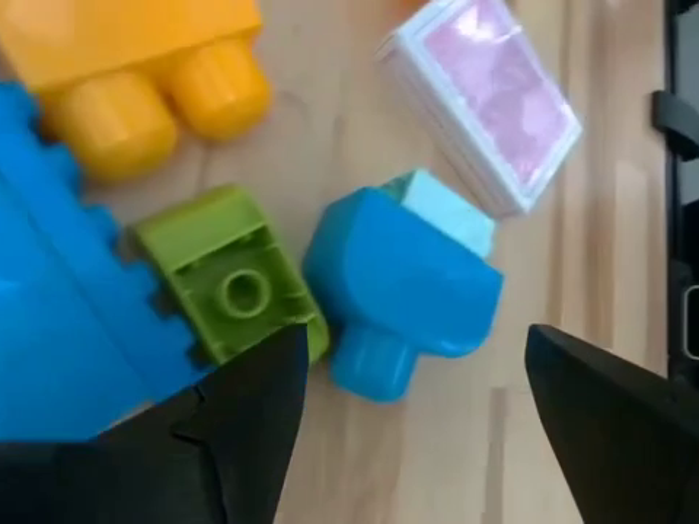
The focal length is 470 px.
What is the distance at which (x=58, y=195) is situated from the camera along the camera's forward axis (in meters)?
0.108

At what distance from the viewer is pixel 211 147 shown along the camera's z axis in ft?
0.513

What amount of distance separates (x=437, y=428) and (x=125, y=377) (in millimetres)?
121

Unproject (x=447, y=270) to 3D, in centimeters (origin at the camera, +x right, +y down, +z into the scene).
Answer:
(3.3, 0.3, 15.6)

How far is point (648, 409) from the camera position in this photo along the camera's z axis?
0.063 m

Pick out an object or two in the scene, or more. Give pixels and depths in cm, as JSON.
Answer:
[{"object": "small green block", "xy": [233, 284], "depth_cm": 13.6}, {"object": "yellow block", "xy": [130, 66], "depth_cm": 12.0}, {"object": "light blue rounded block", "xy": [449, 213], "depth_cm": 16.0}, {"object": "pink-white card pack", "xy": [485, 95], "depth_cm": 19.3}]

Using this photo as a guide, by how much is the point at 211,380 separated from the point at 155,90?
88 mm

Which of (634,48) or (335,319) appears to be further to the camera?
(634,48)

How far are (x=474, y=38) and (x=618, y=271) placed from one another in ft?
0.501

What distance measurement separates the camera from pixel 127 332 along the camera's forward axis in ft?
0.364

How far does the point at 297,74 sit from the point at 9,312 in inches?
4.70

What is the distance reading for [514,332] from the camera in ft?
0.693

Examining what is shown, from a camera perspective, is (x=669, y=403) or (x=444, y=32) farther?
(x=444, y=32)

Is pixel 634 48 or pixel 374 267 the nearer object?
pixel 374 267

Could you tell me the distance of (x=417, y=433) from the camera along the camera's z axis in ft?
0.590

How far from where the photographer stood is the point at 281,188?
16.6cm

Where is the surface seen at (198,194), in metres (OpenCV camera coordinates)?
(-0.047, -0.021, 0.153)

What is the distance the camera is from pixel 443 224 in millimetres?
158
